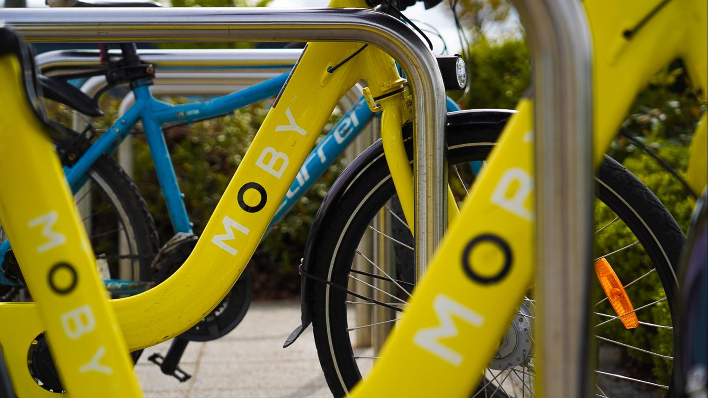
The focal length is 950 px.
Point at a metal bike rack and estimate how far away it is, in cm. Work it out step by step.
Pixel: (190, 83)
Opposite edges: (37, 66), (360, 91)
Apparent size = √((360 - 37)² + (91 - 66)²) = 324 px
Actual size ≈ 71.8 cm
Distance = focal length · actual size / apparent size = 950 · 71.8 / 324 = 210.5 cm
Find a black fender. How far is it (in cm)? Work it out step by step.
Pixel: (347, 181)
Opposite edges: (283, 347), (476, 109)
Apparent size = √((476 - 283)² + (347 - 109)²) = 306 px
Actual size ≈ 51.0 cm
Distance = focal length · actual size / apparent size = 950 · 51.0 / 306 = 158.3 cm
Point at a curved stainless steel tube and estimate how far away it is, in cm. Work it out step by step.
Pixel: (283, 32)
Opposite edges: (0, 10), (442, 124)
Apparent size = √((442 - 0)² + (124 - 10)²) = 456 px
Actual size ≈ 68.0 cm
Distance = focal length · actual size / apparent size = 950 · 68.0 / 456 = 141.7 cm
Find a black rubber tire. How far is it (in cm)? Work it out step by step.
Pixel: (118, 193)
Opposite edges: (56, 122), (152, 278)
Apparent size = √((152 - 56)² + (278 - 122)²) = 183 px
Actual size ≈ 40.2 cm
Distance = focal length · actual size / apparent size = 950 · 40.2 / 183 = 208.7 cm
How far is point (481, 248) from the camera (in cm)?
117.3
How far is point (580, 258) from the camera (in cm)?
110.6
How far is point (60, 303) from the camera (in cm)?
126.9
